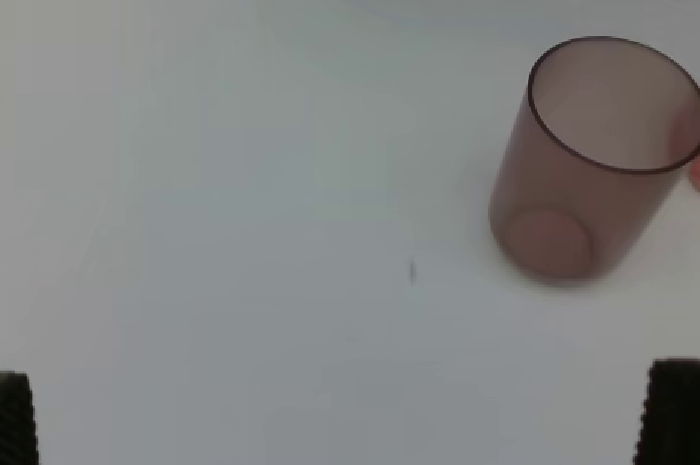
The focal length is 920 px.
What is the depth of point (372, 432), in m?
0.39
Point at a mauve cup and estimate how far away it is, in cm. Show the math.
Position in the image: (613, 120)
Edge pixels: (510, 256), (657, 53)
Span in the image = √((657 − 510)² + (256 − 53)²) = 251 px
True span ≈ 11.3 cm
Depth = focal length × true span / span in the image = 920 × 11.3 / 251 = 41.4 cm
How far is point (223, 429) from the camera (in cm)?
38.5
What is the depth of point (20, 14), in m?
0.53
